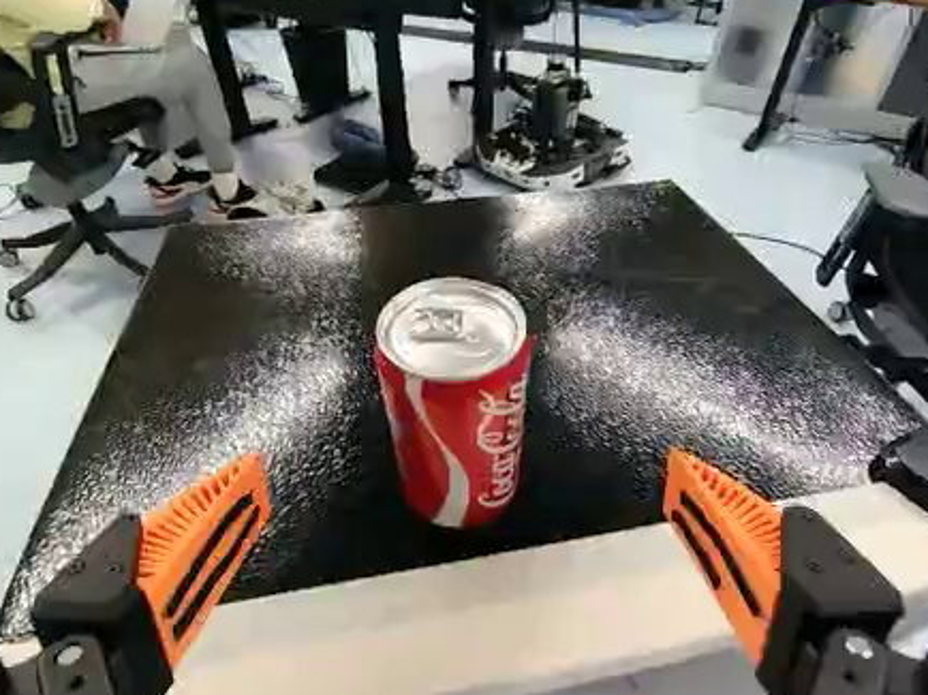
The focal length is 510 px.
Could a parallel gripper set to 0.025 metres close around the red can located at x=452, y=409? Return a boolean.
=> false
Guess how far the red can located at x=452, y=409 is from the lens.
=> About 17.4 centimetres from the camera.
